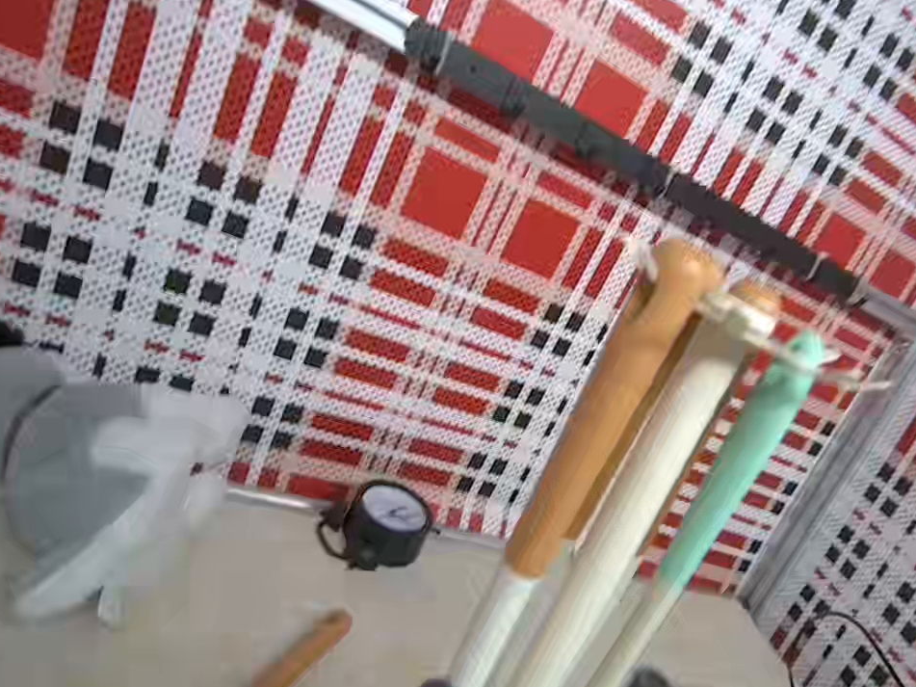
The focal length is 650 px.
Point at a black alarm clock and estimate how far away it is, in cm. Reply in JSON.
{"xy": [384, 521], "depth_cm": 66.9}
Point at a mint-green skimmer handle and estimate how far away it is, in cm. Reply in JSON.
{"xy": [718, 505], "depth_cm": 25.5}
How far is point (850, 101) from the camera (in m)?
0.74
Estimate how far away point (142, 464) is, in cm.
46.0
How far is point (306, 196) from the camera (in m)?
0.61
